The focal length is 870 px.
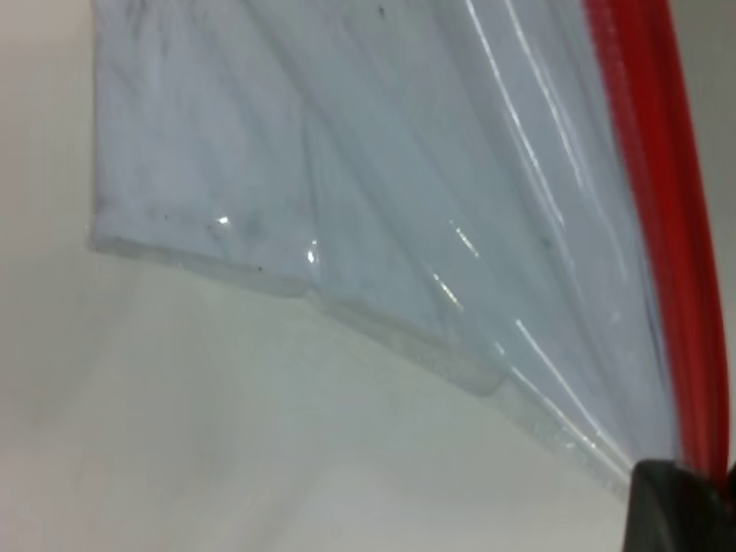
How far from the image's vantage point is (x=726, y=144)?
18.9cm

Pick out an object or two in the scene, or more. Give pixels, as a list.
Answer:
- zipper (658, 197)

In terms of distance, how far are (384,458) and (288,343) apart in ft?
0.14

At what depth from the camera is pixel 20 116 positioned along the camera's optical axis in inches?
11.48

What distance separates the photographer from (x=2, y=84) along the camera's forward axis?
0.30 meters

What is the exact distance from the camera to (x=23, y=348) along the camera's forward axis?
28.2 centimetres

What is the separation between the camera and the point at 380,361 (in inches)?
9.04

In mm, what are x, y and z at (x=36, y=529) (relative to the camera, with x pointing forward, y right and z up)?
(274, -104, -80)

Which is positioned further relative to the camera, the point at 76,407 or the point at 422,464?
the point at 76,407

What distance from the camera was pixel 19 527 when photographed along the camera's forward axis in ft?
0.91

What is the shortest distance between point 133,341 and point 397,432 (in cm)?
9.2

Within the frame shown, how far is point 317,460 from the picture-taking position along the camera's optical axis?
9.06 inches

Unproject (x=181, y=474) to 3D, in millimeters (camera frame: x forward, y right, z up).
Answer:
(250, -54, -57)

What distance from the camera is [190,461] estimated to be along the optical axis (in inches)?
9.79

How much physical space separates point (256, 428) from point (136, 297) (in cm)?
6.1

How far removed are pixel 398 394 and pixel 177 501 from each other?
7.5 cm
